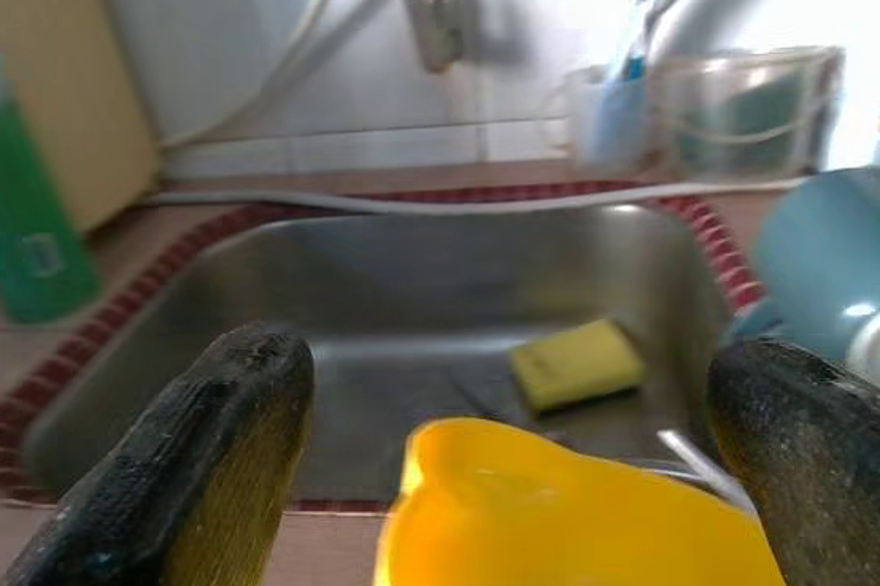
Would the mug take up more of the picture if it were relocated to the yellow sponge's position? Answer: no
With focus locked on the yellow sponge, does the mug sit in front of the focus or behind the focus? Answer: in front of the focus
Taking image rows numbered from the bottom, is the row of the mug minus the row of the yellow sponge positive or negative? Answer: positive
If you rotated this photo by 180 degrees, would the yellow sponge be the lower of the two, compared with the mug? Answer: no
To keep a tool well away from the mug, on which side of the yellow sponge should it wait, right or left in the image? Answer: left
A box must be placed so both the mug and the yellow sponge are to its left in the image. Which one should it sit just beside, the mug or the yellow sponge? Answer: the mug
